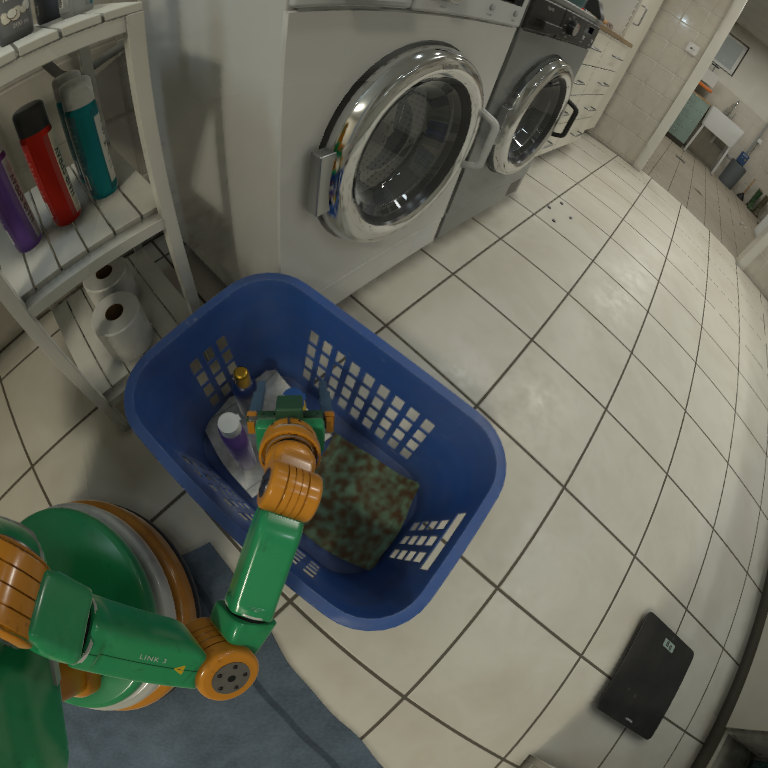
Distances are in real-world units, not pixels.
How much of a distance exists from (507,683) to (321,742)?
41.2cm

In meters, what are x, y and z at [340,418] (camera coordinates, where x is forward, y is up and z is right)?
(0.851, -0.077, -0.097)

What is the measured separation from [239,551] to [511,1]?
1231 mm

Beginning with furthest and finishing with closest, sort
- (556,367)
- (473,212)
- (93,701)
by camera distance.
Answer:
(473,212), (556,367), (93,701)

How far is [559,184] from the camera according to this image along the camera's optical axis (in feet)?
5.34

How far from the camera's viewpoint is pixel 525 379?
100.4cm

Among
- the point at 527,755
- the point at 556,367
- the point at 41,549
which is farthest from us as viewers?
the point at 556,367

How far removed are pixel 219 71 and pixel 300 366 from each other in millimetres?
603

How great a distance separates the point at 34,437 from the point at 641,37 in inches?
140.74

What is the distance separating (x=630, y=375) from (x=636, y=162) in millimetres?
2196

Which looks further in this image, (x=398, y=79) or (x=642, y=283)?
(x=642, y=283)

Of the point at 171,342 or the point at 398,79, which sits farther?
the point at 171,342

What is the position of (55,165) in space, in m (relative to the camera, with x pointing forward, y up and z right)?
(0.339, 0.308, -0.463)

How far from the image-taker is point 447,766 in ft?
1.72

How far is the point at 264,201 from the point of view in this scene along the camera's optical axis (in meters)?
0.56

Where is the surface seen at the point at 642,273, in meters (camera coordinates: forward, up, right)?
(1.425, 0.500, 1.170)

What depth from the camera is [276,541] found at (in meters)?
0.33

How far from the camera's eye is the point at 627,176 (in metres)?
2.01

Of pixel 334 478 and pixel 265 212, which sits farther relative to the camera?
pixel 334 478

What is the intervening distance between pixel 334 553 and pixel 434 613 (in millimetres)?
244

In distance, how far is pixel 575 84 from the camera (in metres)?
1.18

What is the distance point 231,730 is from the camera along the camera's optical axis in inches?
19.51

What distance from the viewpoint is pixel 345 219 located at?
0.64 metres
